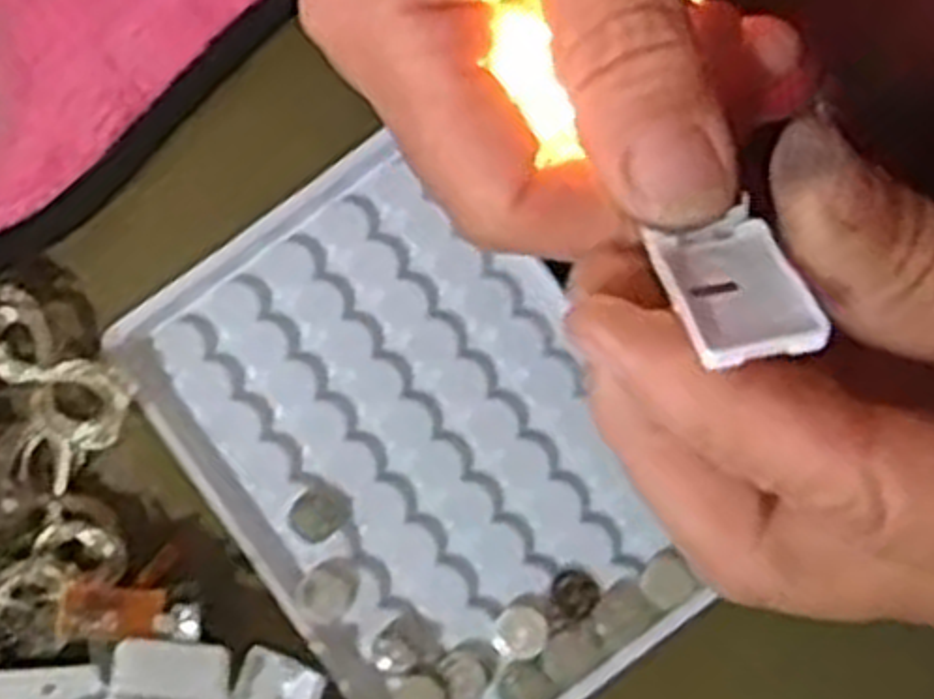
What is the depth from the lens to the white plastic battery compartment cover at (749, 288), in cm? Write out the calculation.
Edge pixels: (735, 207), (812, 356)
Real size across the view ~ 2.7 cm
Apparent size = sqrt((812 - 735)**2 + (356 - 207)**2) = 168 px
Focal length ~ 1440 px
Depth = focal length * real size / apparent size = 1440 * 2.7 / 168 = 23.1 cm
